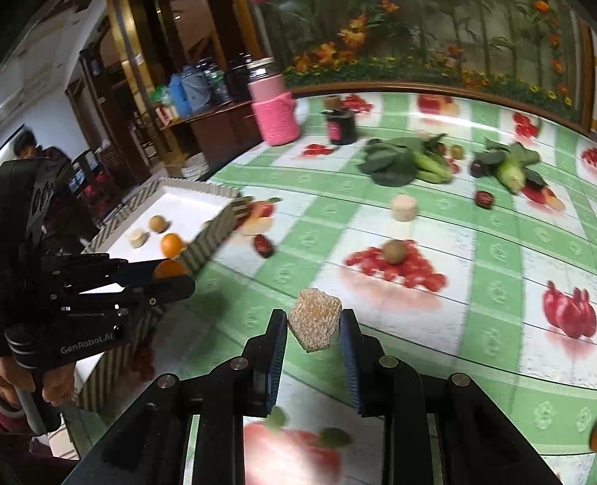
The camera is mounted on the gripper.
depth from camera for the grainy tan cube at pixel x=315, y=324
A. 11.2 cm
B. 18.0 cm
A
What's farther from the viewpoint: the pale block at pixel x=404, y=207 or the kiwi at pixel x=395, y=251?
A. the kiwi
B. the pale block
B
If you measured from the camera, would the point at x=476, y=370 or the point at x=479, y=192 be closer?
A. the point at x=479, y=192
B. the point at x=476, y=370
B
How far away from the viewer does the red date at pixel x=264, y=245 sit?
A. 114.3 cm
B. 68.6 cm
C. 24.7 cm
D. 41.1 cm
C
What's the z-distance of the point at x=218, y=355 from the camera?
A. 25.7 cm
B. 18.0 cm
B
